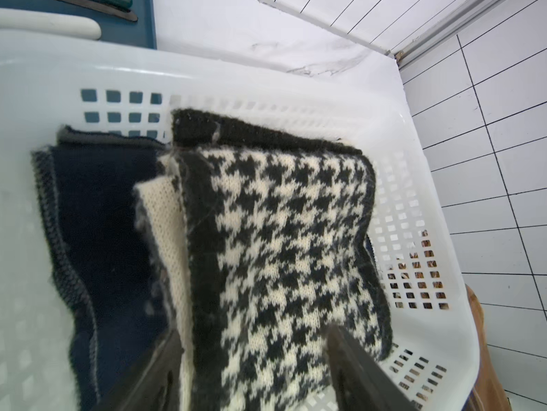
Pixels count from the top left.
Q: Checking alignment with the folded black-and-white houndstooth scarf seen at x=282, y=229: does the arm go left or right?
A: Right.
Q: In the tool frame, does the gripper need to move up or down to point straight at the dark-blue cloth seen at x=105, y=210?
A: Up.
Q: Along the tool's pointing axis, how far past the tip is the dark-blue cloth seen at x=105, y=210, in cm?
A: 5.9 centimeters.
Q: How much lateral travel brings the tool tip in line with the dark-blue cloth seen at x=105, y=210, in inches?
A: 3.2 inches left.
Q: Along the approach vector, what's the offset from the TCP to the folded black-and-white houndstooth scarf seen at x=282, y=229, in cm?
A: 7.7 centimeters.
